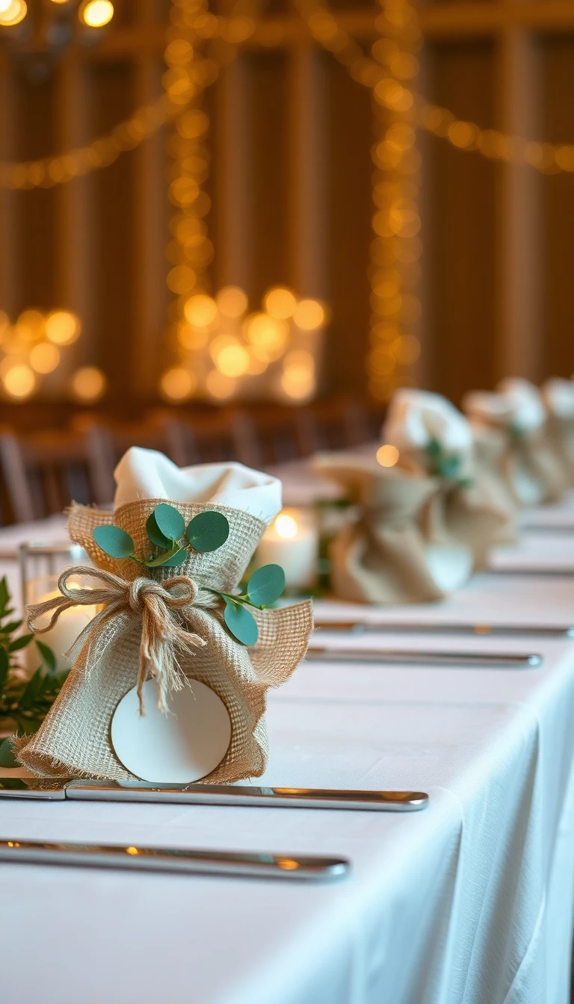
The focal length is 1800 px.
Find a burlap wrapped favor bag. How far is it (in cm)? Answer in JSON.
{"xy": [169, 621], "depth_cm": 86.6}
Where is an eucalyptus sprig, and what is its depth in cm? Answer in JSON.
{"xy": [202, 542], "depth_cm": 88.9}
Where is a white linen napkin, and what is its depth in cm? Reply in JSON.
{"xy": [196, 483], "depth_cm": 96.2}
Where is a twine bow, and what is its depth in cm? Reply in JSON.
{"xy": [119, 615], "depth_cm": 89.0}
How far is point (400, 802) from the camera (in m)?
0.843
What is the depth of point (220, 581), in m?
0.913
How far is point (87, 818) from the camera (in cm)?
84.3
